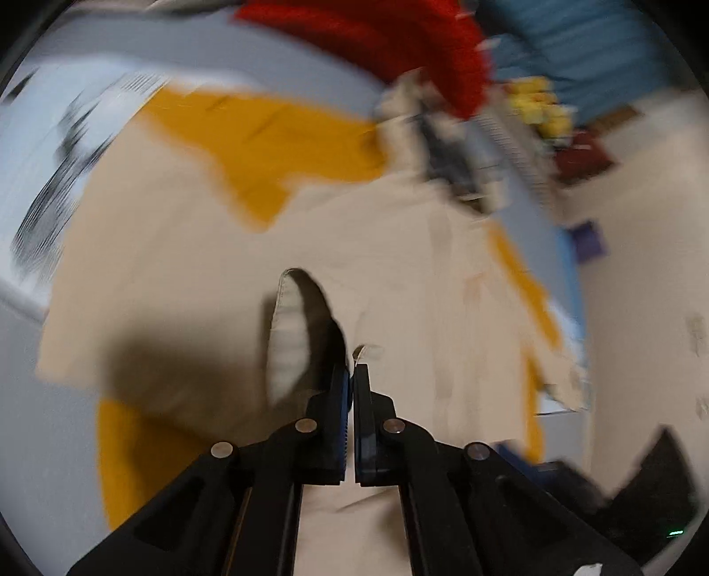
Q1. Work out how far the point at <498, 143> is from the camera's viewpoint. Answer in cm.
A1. Estimated at 87.9 cm.

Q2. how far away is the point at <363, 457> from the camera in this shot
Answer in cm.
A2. The depth is 7.1 cm.

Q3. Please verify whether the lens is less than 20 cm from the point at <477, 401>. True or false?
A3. false

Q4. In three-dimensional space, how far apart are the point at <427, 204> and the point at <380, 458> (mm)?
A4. Close to 340 mm.

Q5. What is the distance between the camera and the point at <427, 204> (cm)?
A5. The camera is 34.4 cm from the point at <427, 204>.

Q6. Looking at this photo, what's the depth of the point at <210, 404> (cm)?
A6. 15.1 cm from the camera.

